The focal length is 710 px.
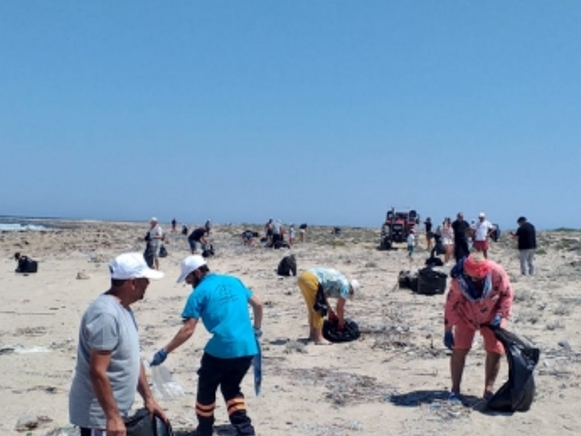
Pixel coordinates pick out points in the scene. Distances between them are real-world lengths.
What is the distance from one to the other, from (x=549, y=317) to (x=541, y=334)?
162cm

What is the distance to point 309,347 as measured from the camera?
1016 centimetres

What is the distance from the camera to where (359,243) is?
3610 centimetres

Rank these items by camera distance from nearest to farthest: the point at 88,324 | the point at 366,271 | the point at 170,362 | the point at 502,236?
the point at 88,324, the point at 170,362, the point at 366,271, the point at 502,236

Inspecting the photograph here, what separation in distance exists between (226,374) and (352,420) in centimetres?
156

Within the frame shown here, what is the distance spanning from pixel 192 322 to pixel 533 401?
146 inches

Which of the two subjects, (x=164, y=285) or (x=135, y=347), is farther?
(x=164, y=285)

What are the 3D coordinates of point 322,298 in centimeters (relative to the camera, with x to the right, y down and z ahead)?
(46, 117, 1018)

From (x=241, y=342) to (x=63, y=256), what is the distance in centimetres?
2485

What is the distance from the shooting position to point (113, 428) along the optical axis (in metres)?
3.59

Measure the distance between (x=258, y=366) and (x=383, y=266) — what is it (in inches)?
654

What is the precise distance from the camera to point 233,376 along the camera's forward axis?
5.86 meters

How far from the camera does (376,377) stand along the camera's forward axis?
8.44 m

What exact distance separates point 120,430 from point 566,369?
6619 millimetres

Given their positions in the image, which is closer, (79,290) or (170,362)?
(170,362)

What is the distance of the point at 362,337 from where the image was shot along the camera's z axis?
10.7 m

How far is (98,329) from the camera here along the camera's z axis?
359 cm

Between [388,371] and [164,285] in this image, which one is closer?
[388,371]

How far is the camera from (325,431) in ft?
20.8

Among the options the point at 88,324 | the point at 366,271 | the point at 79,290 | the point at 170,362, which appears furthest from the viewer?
the point at 366,271

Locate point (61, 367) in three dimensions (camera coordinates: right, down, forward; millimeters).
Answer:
(-2913, 1911, 8943)

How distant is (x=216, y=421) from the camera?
22.2ft

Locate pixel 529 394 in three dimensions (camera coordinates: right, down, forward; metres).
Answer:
(2.31, 1.71, 6.79)
